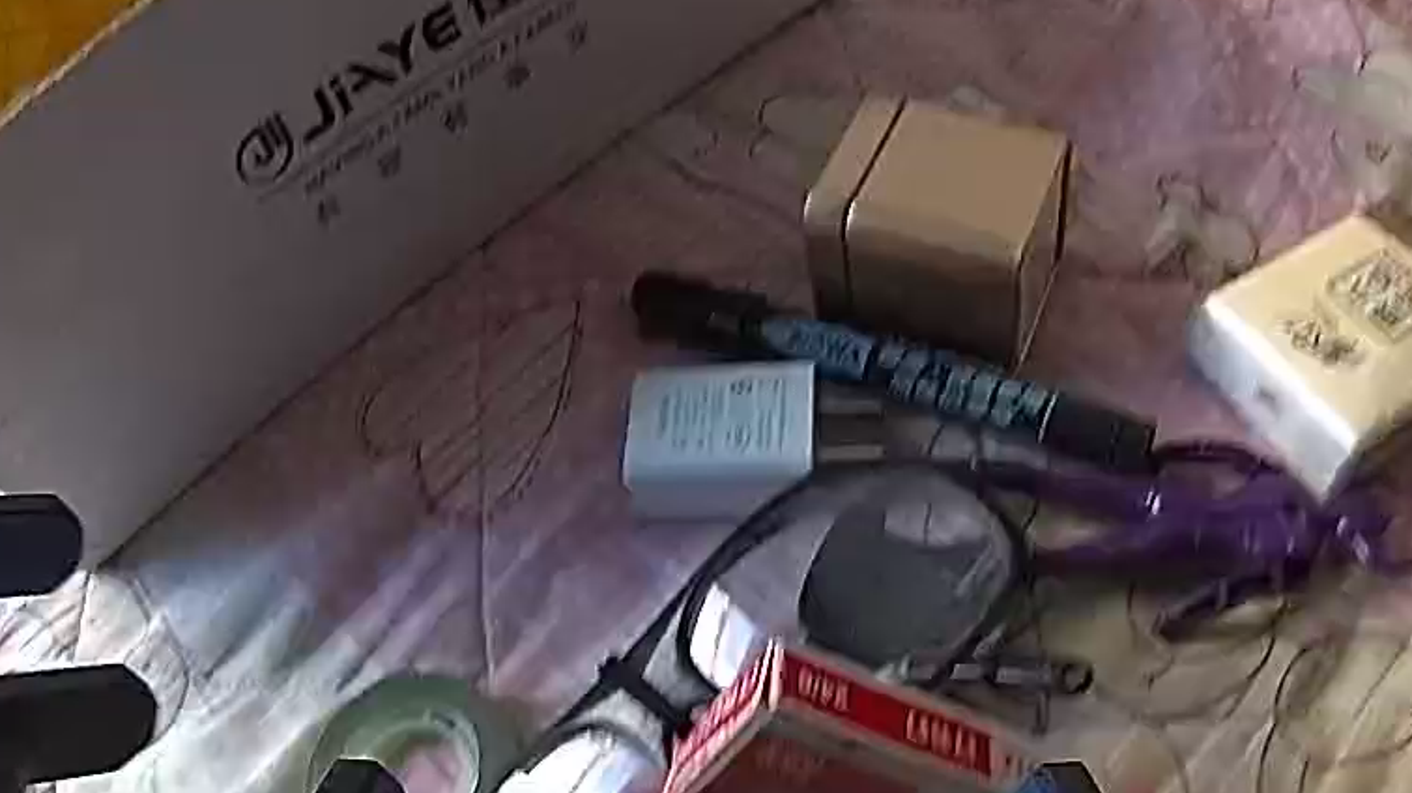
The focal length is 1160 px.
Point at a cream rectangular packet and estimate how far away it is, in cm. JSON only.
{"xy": [1354, 337], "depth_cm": 23.1}
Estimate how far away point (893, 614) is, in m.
0.23
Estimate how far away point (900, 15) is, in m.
0.35
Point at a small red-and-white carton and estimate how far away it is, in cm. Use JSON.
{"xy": [840, 758], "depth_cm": 17.6}
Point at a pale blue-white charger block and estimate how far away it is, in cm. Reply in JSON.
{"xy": [719, 440], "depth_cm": 25.5}
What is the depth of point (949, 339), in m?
0.26
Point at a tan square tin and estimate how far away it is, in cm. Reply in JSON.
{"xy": [943, 225], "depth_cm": 24.3}
